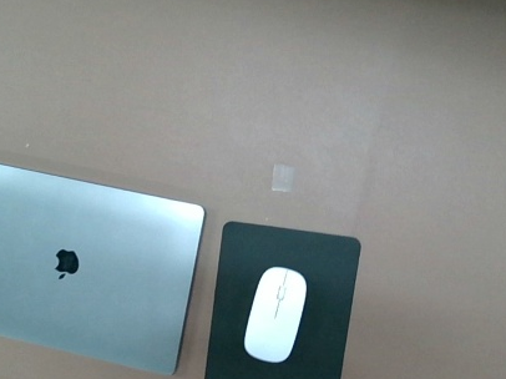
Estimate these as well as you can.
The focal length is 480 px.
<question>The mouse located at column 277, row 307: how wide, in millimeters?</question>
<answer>57 millimeters.</answer>
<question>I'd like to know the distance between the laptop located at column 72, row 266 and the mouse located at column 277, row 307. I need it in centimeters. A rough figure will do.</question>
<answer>25 centimeters.</answer>
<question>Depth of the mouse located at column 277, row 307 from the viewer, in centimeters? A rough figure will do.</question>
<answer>57 centimeters.</answer>
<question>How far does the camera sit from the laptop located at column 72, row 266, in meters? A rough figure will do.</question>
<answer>0.58 meters.</answer>
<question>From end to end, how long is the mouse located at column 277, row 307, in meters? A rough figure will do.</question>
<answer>0.11 meters.</answer>
